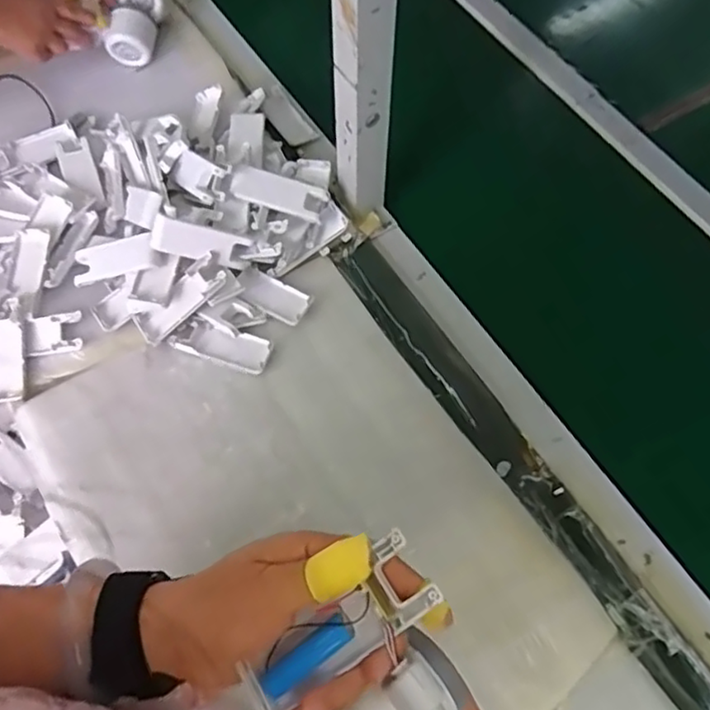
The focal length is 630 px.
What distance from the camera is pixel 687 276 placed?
792 mm

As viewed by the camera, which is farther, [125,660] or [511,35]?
[511,35]

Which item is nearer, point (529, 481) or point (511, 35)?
point (529, 481)

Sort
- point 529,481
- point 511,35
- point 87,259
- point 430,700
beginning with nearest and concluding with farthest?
point 430,700 → point 529,481 → point 87,259 → point 511,35

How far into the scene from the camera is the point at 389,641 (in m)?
0.29

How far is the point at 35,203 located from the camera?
694 millimetres

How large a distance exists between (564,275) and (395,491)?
1.387 ft

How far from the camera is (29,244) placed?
67.7 centimetres

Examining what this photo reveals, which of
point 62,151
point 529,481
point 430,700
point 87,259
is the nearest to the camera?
point 430,700

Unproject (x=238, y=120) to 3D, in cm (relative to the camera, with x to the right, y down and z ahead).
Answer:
(-13.6, -27.3, 72.6)

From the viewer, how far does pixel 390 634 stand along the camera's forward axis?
0.29 meters

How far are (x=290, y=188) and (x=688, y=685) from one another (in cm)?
59.7

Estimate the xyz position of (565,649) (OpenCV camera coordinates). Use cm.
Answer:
(17.9, 25.0, 53.2)

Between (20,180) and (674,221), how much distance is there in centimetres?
79.2

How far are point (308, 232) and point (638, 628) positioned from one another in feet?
1.63

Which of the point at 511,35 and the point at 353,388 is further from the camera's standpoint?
the point at 511,35

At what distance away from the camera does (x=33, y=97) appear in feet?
2.58

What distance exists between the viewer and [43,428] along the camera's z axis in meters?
0.63

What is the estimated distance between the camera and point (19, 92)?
0.79m

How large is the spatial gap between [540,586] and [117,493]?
40.7cm

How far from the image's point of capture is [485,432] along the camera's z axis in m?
0.63

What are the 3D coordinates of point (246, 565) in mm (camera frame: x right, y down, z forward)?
(-52, 101, 298)

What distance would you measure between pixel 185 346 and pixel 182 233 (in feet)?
0.38
